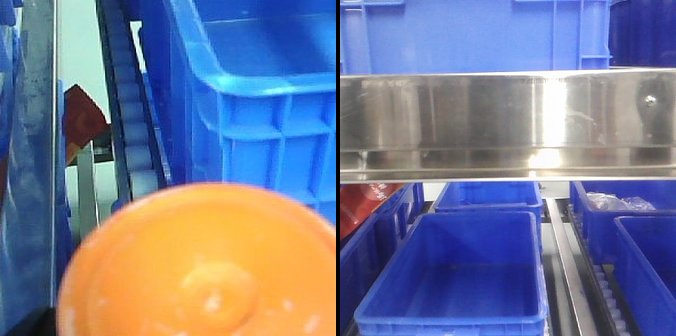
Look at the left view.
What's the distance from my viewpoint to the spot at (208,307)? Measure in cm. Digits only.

8.4

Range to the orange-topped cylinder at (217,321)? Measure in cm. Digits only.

8.2

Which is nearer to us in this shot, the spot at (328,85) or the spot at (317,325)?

spot at (317,325)

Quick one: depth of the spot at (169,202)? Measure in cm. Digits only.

9.6

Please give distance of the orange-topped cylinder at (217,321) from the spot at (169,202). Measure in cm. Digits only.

2.3

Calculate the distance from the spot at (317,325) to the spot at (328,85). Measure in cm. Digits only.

20.2

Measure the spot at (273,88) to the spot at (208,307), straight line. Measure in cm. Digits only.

19.5

